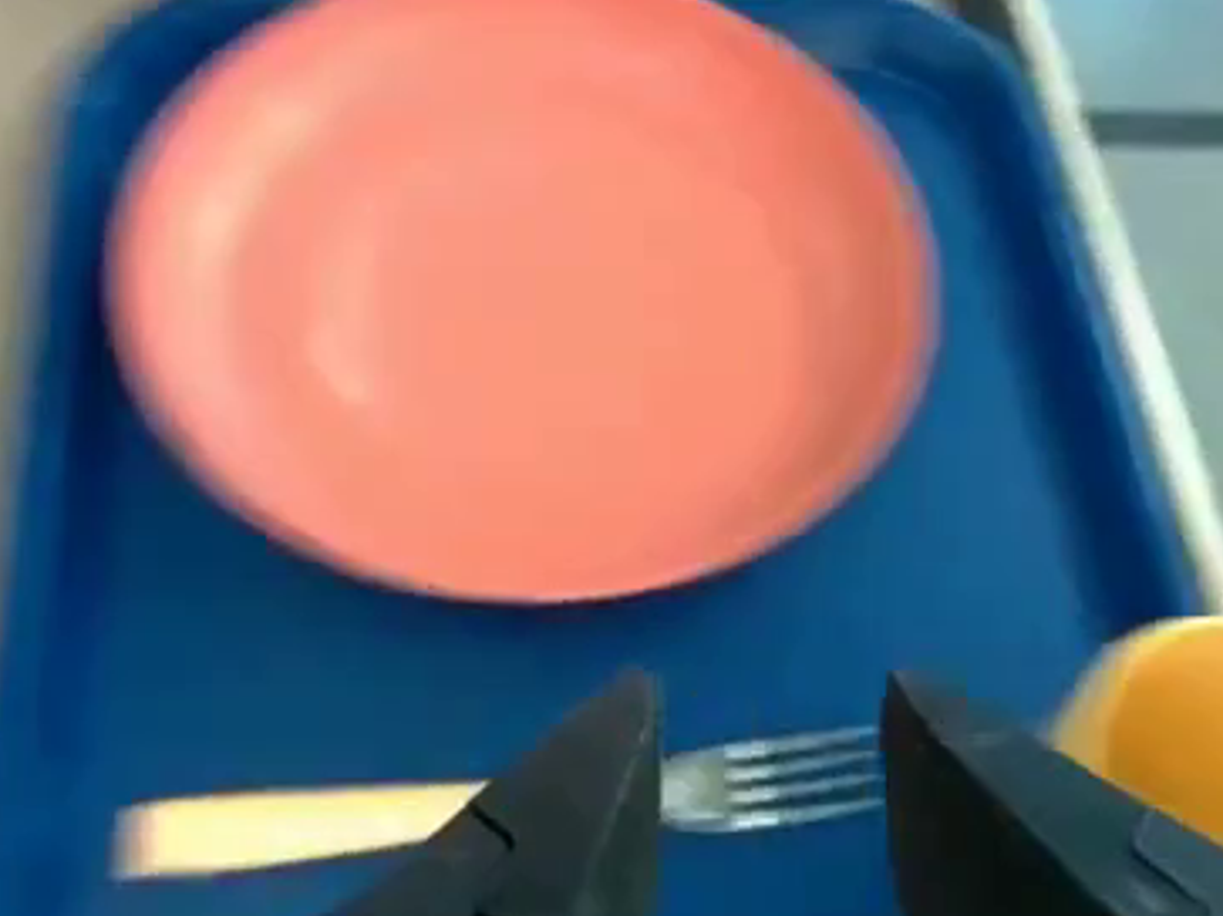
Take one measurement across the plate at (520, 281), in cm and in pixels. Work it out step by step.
Real size ~ 25.7 cm
Edge pixels: (109, 286), (931, 286)
Size in the image = 931 - 109 = 822 px
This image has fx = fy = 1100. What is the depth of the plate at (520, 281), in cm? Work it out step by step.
Distance from the camera = focal length * real size / size in the image = 1100 * 25.7 / 822 = 34.4 cm
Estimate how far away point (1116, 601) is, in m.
0.352
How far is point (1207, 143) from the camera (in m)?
1.595
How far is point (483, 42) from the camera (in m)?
0.394
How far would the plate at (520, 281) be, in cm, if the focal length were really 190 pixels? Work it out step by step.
Distance from the camera = focal length * real size / size in the image = 190 * 25.7 / 822 = 5.9 cm
